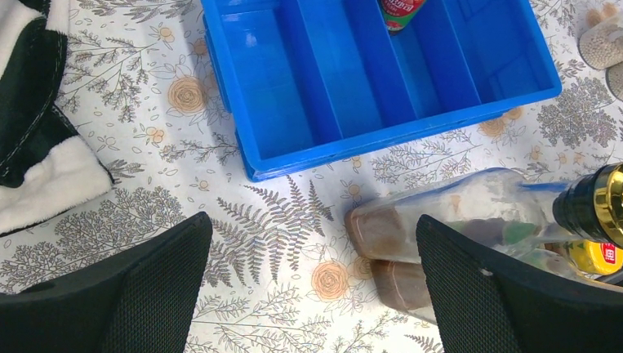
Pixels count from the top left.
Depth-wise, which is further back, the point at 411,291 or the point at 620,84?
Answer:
The point at 620,84.
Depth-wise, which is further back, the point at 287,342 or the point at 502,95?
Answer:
The point at 502,95.
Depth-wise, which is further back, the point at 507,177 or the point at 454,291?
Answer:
The point at 507,177.
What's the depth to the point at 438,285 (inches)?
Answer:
4.8 in.
